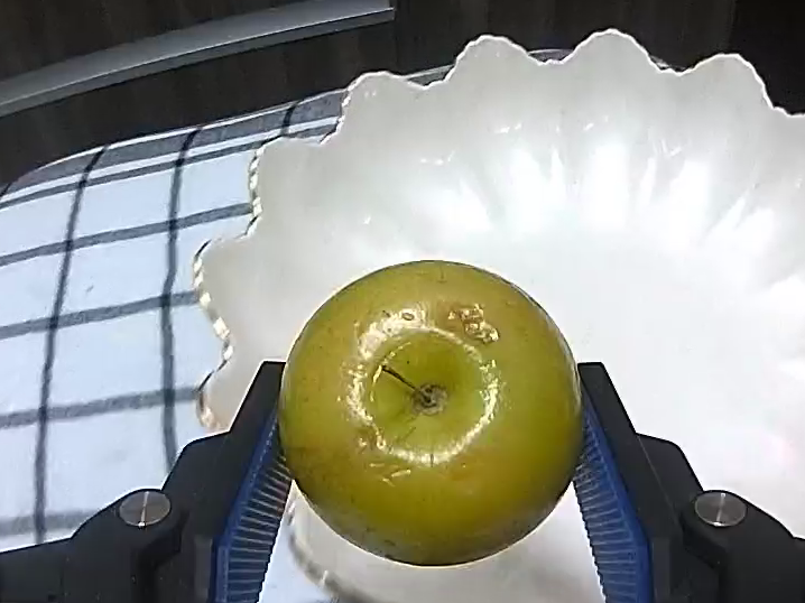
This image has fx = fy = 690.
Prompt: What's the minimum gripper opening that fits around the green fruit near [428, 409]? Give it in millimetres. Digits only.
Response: 43

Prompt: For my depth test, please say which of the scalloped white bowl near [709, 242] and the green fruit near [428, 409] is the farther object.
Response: scalloped white bowl

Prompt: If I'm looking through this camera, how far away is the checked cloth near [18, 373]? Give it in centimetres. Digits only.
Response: 27.1

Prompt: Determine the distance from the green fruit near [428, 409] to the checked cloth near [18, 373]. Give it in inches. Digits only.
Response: 10.6

